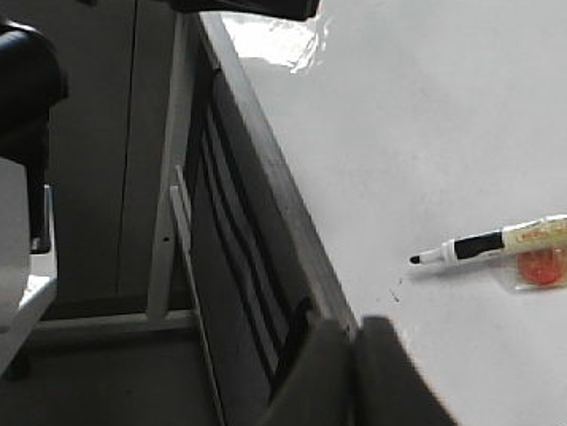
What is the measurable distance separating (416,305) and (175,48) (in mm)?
785

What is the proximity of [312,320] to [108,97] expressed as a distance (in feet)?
2.62

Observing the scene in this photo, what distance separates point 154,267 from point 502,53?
97.6 cm

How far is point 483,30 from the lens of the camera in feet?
1.73

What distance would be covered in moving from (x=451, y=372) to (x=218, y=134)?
1.574ft

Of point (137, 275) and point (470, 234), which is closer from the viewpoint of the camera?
point (470, 234)

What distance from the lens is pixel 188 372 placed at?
1445mm

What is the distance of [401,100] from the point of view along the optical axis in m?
0.54

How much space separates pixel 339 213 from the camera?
20.07 inches

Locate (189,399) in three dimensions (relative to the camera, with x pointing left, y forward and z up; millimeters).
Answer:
(160, 1400, -322)

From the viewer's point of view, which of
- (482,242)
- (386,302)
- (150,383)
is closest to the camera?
(482,242)

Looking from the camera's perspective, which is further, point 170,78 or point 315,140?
point 170,78

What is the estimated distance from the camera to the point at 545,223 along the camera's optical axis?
396 mm

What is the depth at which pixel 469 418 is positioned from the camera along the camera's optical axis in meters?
0.38

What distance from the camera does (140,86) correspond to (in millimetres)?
1181

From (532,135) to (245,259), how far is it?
13.59 inches

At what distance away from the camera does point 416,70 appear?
546 mm

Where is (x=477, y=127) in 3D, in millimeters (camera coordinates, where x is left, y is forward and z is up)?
(-123, 484, 54)

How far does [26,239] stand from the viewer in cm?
26.3

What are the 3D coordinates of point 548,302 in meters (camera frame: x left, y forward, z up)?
(-0.135, 0.391, -0.046)

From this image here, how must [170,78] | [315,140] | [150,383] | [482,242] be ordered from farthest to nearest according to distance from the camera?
[150,383]
[170,78]
[315,140]
[482,242]

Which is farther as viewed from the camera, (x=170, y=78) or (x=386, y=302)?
(x=170, y=78)

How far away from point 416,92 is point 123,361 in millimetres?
1048
